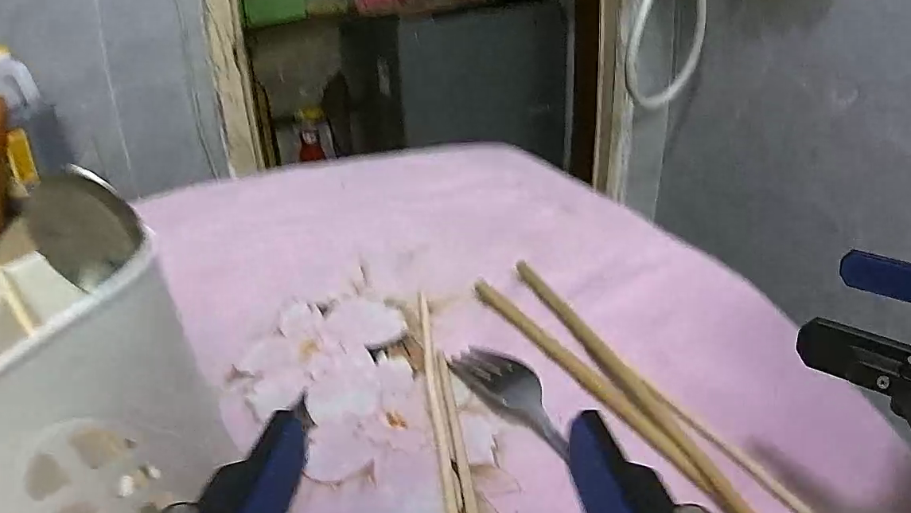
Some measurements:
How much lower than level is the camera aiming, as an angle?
31 degrees
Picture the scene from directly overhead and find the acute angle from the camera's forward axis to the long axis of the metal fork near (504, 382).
36 degrees
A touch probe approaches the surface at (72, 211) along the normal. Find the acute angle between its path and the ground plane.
3 degrees
